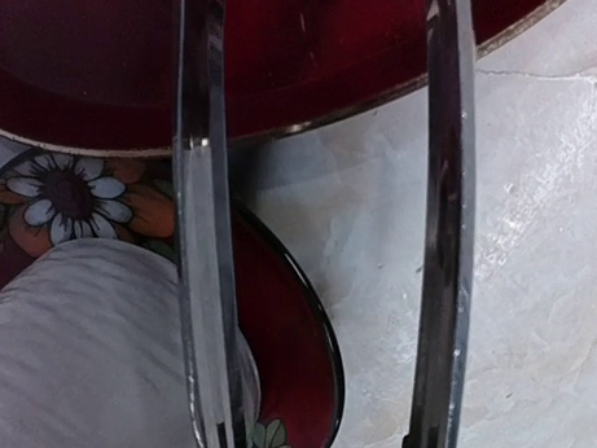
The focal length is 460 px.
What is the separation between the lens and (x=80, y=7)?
126mm

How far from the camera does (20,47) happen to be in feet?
0.438

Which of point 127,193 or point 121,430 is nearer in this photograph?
point 121,430

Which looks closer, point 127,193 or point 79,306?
point 79,306

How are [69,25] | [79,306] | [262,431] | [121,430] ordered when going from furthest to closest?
[262,431] > [69,25] > [79,306] > [121,430]

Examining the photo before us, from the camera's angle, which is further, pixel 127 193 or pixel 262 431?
pixel 262 431

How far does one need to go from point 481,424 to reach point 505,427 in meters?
0.011

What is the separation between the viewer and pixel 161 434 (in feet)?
0.310

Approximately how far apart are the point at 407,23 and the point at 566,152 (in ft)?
0.199

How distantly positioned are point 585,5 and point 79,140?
15.0 centimetres

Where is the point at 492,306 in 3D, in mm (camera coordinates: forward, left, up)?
(139, -64, -27)

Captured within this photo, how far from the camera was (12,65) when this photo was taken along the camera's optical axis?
0.444 ft

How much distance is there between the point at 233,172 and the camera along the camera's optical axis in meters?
0.139

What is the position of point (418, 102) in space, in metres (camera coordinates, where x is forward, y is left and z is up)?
(0.123, -0.034, 0.034)

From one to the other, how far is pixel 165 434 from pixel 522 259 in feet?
0.376

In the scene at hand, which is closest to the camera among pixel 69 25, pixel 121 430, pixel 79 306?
pixel 121 430

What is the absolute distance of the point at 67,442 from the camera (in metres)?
0.077

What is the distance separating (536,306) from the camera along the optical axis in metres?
0.137

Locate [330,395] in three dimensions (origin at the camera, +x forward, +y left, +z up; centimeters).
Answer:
(13.6, -1.0, -5.4)

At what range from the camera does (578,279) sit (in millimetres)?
131

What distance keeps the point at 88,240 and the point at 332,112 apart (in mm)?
90

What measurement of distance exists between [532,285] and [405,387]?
0.190 feet

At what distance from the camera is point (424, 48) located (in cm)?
10.5
